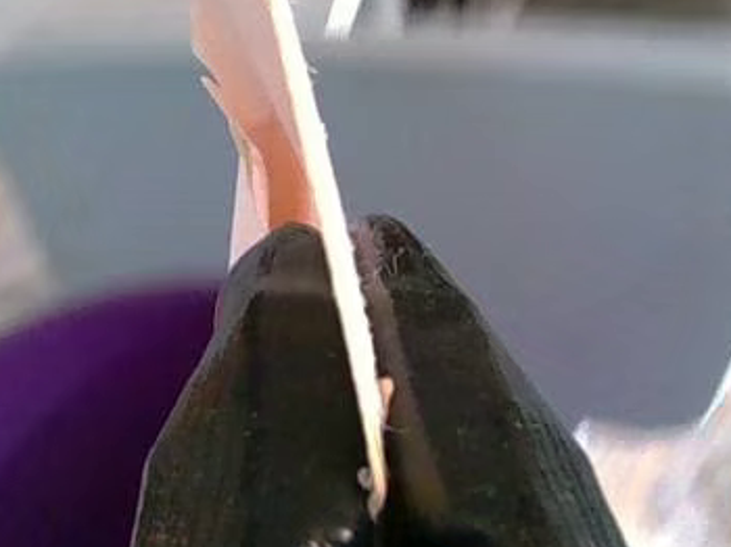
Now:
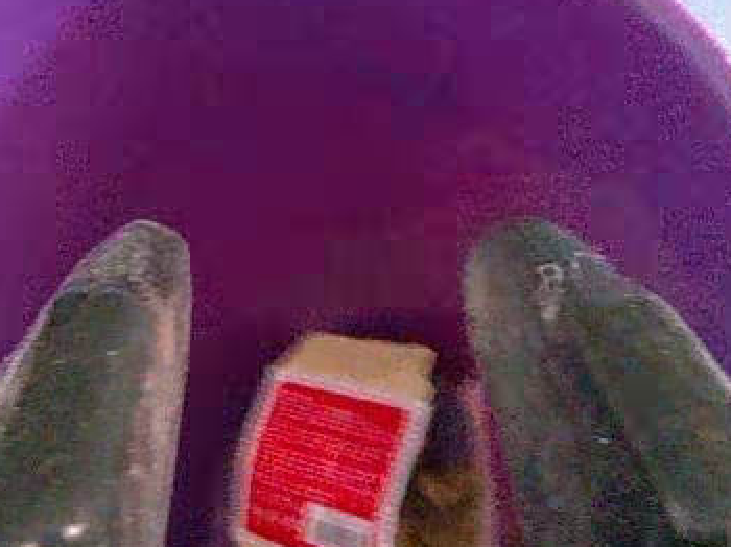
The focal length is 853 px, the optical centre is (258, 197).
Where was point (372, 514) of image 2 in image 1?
out of view
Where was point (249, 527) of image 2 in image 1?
out of view
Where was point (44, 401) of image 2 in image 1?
on the gripper
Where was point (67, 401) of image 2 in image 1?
on the gripper
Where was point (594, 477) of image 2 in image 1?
on the gripper
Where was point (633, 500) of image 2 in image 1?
on the gripper
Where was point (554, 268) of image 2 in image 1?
on the gripper
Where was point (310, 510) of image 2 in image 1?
out of view
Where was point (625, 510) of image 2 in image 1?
on the gripper
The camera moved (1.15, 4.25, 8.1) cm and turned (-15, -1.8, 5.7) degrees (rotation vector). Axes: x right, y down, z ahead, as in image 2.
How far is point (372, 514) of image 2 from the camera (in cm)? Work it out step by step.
In image 1: out of view, so can't triangulate
Depth: about 41.9 cm
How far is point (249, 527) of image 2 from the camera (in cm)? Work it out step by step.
In image 1: out of view, so can't triangulate
Depth: about 45.5 cm
